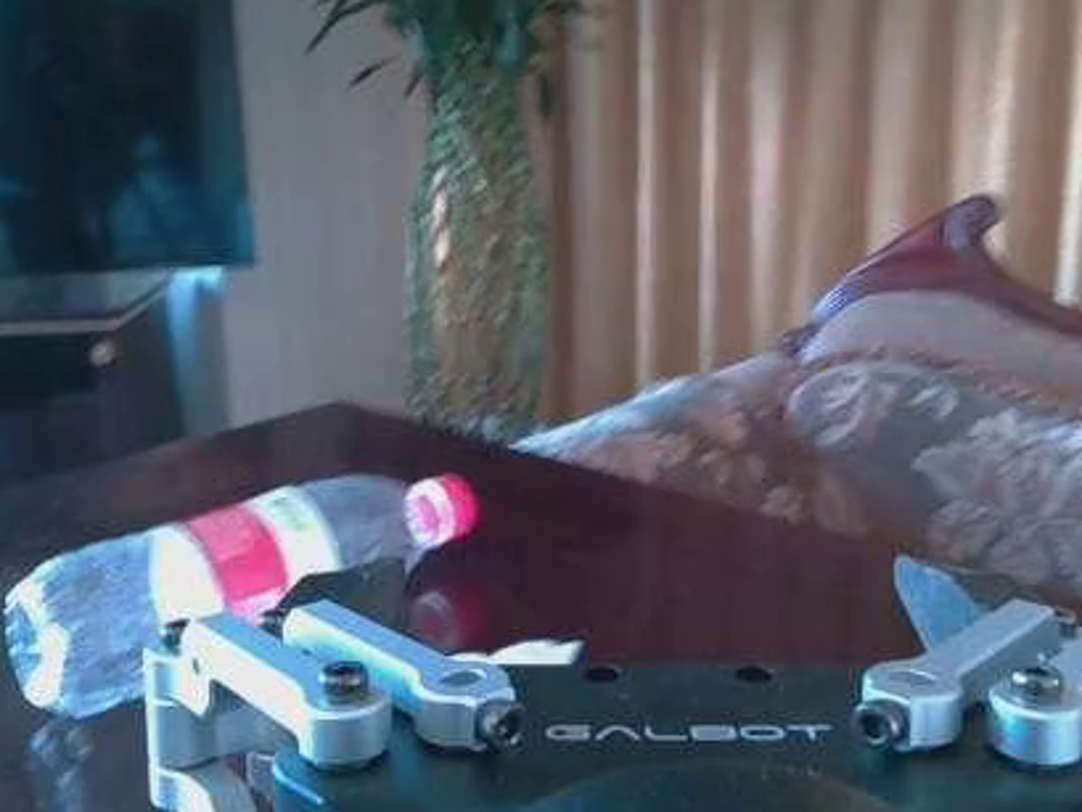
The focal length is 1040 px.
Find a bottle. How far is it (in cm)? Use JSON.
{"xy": [80, 614], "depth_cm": 38.6}
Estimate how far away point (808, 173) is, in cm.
245.6
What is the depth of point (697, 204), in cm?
264.8
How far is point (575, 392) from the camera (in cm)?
300.6
